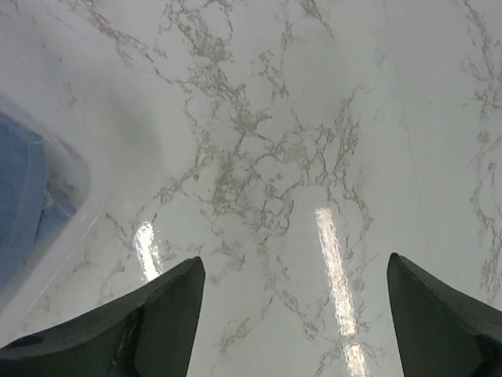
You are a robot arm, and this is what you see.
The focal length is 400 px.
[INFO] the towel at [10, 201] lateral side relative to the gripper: left
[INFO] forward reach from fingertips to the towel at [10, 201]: 4.2in
